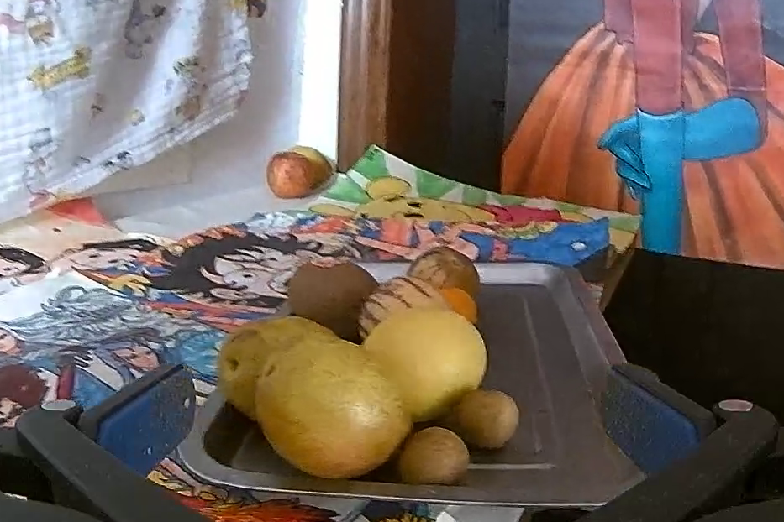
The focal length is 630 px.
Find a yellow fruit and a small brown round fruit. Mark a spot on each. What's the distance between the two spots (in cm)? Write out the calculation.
Yellow fruit: at (429, 352), depth ≈ 27.0 cm
Small brown round fruit: at (434, 455), depth ≈ 22.5 cm
Difference in the image plane ≈ 3.0 cm
Depth difference = 27.0 - 22.5 = 4.5 cm
Total distance = √(difference in the image plane² + depth difference²) = √(3.0² + 4.5²) = 5.4 cm
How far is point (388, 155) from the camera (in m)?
0.851
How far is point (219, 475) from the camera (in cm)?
21.8
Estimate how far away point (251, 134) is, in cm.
81.7
